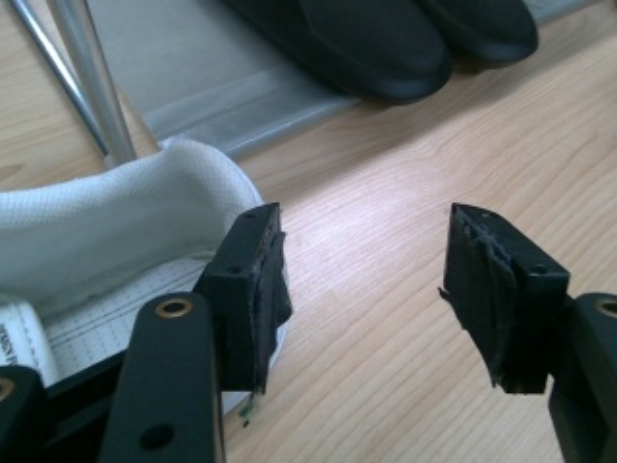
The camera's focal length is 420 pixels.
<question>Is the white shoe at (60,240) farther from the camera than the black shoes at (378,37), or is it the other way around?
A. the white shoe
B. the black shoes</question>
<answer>B</answer>
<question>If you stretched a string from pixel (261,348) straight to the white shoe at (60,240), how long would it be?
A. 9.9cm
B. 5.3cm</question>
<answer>A</answer>
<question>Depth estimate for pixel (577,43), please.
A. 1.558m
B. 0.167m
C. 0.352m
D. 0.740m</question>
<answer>C</answer>
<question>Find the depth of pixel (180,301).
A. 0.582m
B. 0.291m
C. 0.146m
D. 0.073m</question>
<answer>D</answer>
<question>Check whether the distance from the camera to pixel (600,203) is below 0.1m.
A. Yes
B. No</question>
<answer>B</answer>
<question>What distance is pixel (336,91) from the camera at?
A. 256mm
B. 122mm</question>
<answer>A</answer>
